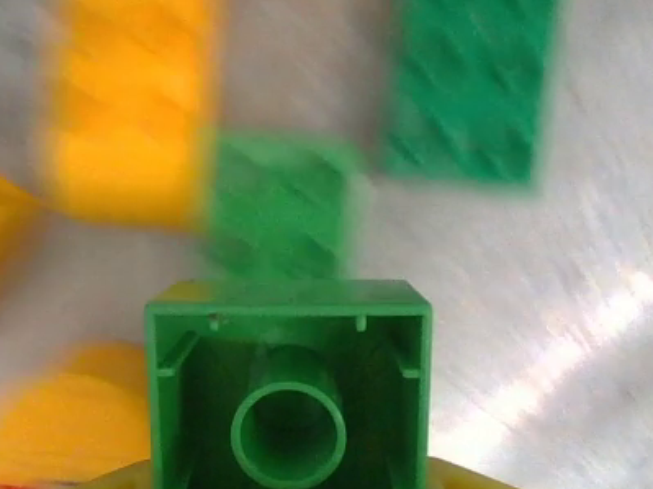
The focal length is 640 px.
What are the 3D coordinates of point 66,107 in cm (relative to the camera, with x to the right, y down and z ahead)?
(-5.2, -2.8, 12.5)

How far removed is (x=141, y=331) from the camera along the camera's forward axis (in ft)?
0.484

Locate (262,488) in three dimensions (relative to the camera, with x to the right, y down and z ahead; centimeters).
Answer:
(-0.8, 3.0, 7.7)

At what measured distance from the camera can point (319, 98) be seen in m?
0.148

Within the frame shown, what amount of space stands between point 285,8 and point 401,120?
41 mm

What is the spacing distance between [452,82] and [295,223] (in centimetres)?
4.2

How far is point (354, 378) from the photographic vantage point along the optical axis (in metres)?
0.083

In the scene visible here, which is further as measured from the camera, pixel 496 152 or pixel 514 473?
pixel 514 473

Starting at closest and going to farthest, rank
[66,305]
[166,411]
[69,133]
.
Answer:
[166,411] < [69,133] < [66,305]

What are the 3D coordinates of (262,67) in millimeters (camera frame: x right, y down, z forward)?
(-15, -40, 147)

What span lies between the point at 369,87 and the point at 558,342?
0.074 meters

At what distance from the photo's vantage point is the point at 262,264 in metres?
0.129

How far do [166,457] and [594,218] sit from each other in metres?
0.119

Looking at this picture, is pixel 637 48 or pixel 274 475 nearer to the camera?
pixel 274 475

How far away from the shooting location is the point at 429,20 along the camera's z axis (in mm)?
130

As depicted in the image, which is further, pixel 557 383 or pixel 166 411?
pixel 557 383

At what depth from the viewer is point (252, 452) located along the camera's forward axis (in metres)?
0.073

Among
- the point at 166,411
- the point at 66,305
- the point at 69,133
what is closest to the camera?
the point at 166,411

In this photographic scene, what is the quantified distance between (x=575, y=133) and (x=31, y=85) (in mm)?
126

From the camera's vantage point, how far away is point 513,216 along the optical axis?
0.152 metres

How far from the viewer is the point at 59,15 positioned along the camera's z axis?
0.471 ft

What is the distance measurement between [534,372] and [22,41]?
14.2cm

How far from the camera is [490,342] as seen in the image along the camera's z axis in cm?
15.3
